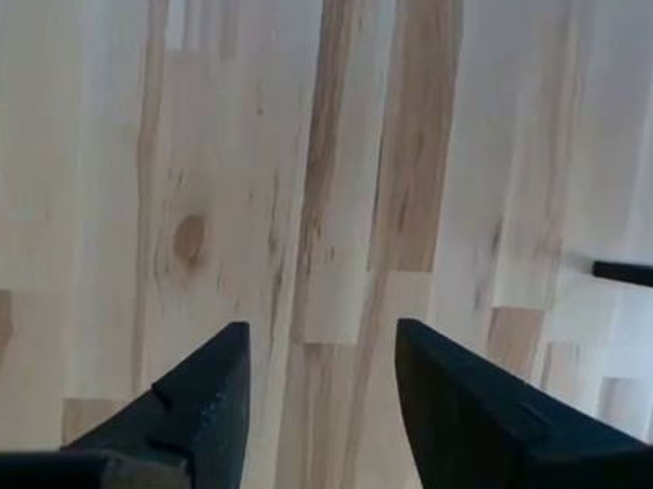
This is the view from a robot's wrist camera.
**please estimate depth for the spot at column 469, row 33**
The z-distance from the camera to the spot at column 469, row 33 is 333 millimeters.

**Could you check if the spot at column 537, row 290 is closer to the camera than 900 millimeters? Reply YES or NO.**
YES

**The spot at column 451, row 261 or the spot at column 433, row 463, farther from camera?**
In terms of distance to the camera, between the spot at column 451, row 261 and the spot at column 433, row 463 the larger belongs to the spot at column 451, row 261.

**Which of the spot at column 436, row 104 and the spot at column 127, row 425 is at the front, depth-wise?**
When the spot at column 436, row 104 and the spot at column 127, row 425 are compared by distance to the camera, the closer is the spot at column 127, row 425.

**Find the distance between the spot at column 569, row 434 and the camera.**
From where the picture was taken, the spot at column 569, row 434 is about 64 millimeters away.

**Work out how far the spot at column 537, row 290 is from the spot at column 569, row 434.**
The estimated distance from the spot at column 569, row 434 to the spot at column 537, row 290 is 316 millimeters.

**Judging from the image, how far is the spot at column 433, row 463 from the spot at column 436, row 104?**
As the crow flies, the spot at column 433, row 463 to the spot at column 436, row 104 is 279 millimeters.

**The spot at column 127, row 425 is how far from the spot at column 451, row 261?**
The distance separating the spot at column 451, row 261 and the spot at column 127, row 425 is roughly 302 millimeters.

